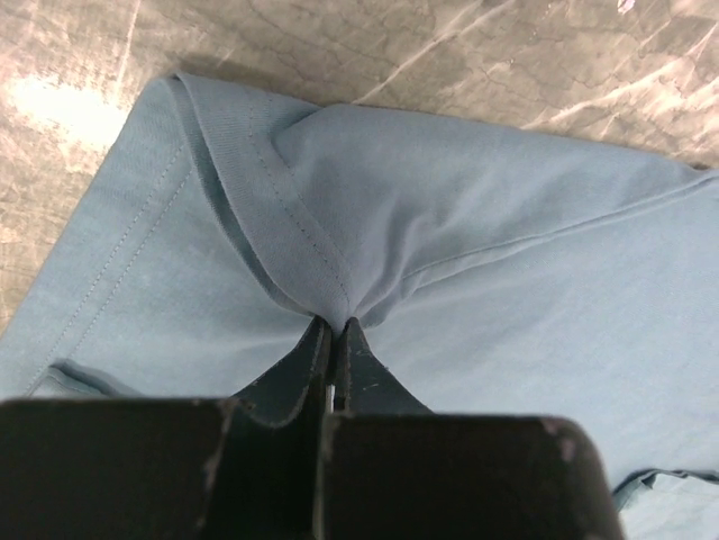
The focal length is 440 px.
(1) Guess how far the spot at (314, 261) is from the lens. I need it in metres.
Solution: 0.167 metres.
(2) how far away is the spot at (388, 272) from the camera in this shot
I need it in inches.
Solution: 7.3 inches.
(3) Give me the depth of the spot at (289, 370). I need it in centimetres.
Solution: 9.6 centimetres.
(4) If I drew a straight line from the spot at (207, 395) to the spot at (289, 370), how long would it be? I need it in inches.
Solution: 4.8 inches.
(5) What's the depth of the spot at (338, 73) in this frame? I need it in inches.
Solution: 5.6 inches.
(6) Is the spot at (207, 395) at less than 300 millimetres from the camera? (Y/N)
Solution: Y.
